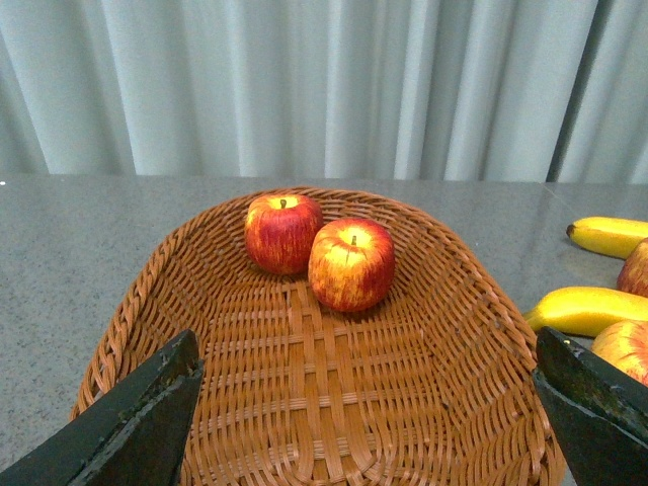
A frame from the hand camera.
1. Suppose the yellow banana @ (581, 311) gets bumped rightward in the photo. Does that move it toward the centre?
no
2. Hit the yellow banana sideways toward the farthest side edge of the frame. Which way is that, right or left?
left
